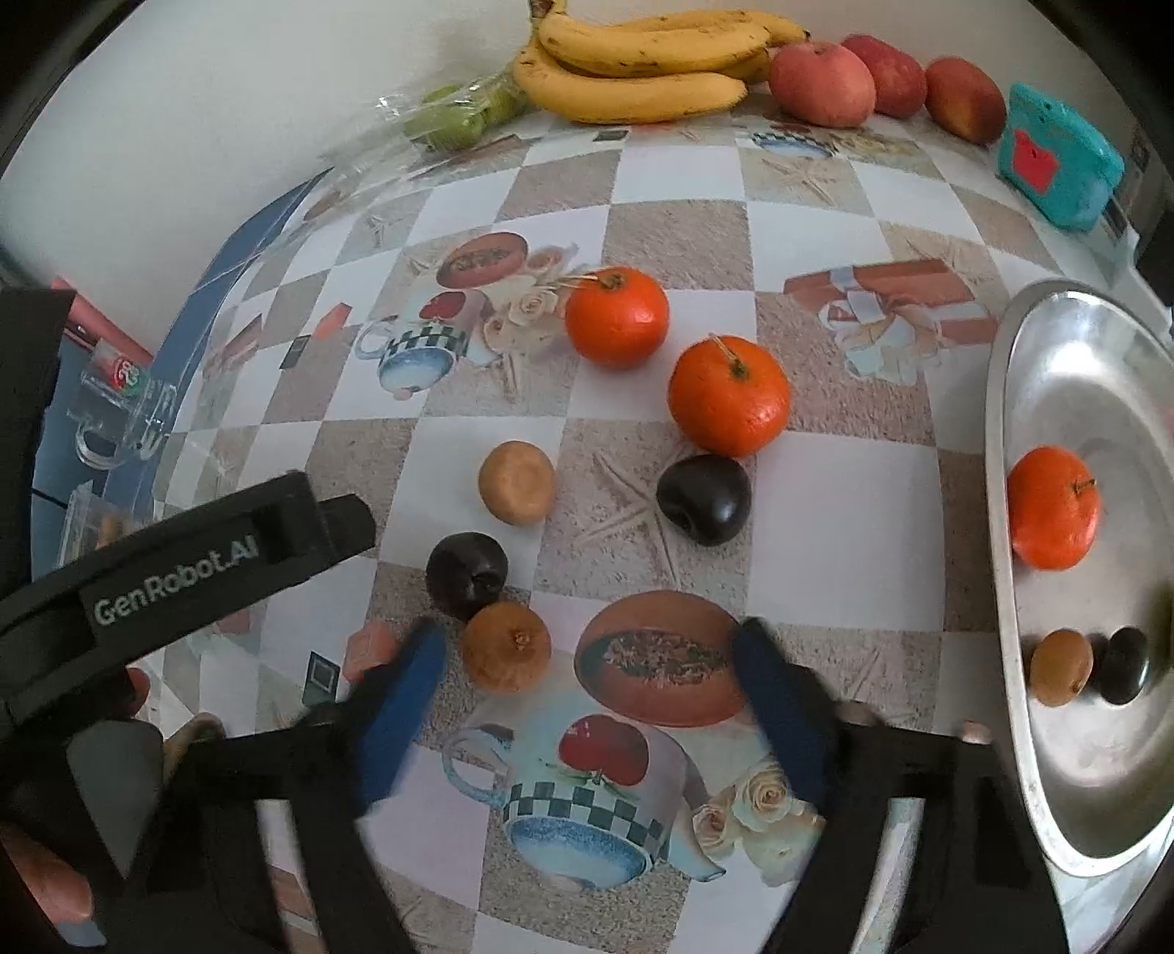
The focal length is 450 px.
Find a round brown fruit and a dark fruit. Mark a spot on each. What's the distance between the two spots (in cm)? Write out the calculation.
Round brown fruit: at (515, 481), depth ≈ 13.1 cm
Dark fruit: at (467, 568), depth ≈ 12.7 cm
Gap in the image plane ≈ 2.9 cm
Depth gap = 13.1 - 12.7 = 0.4 cm
Straight-line distance = √(gap in the image plane² + depth gap²) = √(2.9² + 0.4²) = 2.9 cm
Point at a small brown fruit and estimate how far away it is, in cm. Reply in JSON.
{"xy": [507, 641], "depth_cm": 11.5}
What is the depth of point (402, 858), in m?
0.12
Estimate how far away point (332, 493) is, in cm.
17.9
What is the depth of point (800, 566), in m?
0.12
